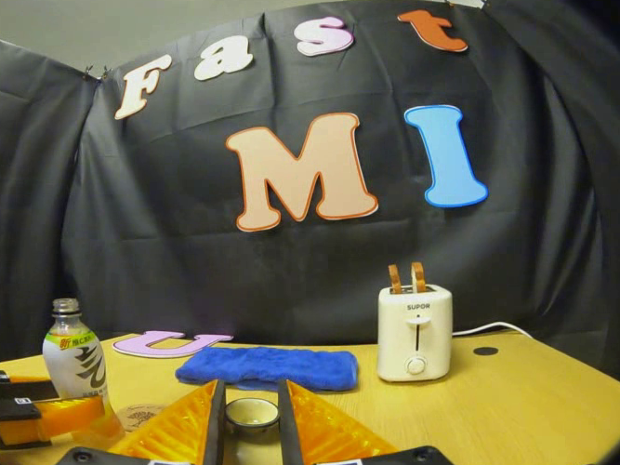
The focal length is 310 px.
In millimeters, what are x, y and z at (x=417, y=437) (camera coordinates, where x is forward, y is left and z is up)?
(251, -139, -257)

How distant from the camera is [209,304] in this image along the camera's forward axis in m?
0.791

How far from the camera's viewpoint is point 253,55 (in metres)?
0.926

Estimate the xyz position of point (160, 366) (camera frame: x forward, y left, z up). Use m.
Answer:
(0.515, 0.309, -0.325)

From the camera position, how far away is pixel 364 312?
0.701 metres

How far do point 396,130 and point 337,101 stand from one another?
20.1 centimetres

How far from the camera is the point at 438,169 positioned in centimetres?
68.8

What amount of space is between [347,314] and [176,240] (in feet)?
1.789

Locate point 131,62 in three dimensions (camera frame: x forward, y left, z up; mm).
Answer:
(1112, 859, 1043)

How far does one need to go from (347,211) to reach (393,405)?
0.505 m

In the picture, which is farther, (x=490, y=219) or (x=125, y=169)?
(x=125, y=169)

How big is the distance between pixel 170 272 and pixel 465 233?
814mm

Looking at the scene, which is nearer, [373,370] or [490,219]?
[373,370]

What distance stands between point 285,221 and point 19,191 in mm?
1035

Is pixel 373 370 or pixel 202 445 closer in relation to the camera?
pixel 202 445

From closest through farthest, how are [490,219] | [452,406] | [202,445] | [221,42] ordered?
1. [202,445]
2. [452,406]
3. [490,219]
4. [221,42]

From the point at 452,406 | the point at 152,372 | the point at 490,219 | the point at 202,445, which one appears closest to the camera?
the point at 202,445

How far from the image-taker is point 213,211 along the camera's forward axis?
813mm

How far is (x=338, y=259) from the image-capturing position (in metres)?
0.725

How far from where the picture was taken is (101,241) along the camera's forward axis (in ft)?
2.891

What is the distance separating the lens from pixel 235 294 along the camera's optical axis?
2.558 ft

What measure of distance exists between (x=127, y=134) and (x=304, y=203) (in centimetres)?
80.7

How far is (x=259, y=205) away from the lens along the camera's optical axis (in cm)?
77.7
